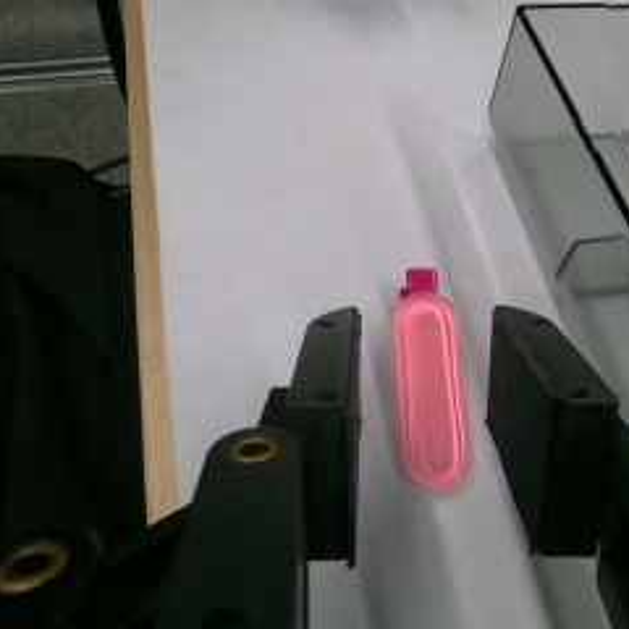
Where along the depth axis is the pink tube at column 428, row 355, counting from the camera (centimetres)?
Close to 13.2 centimetres.

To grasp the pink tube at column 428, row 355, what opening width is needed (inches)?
Maybe 0.5 inches.

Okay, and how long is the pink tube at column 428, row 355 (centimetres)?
I make the pink tube at column 428, row 355 about 5.2 centimetres.

